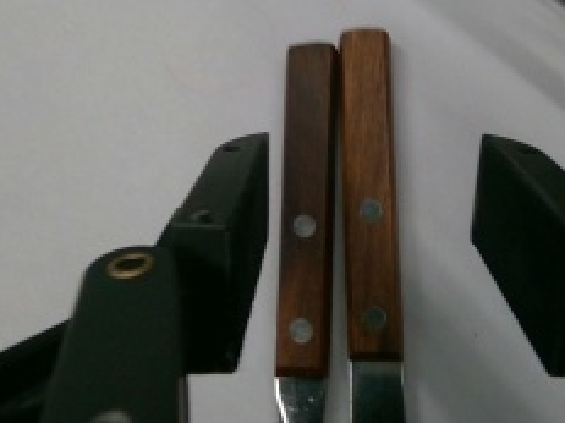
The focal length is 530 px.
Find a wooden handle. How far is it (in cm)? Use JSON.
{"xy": [306, 204], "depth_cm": 14.3}
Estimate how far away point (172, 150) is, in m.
0.166
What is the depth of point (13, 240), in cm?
15.8
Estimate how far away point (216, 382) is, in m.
0.134
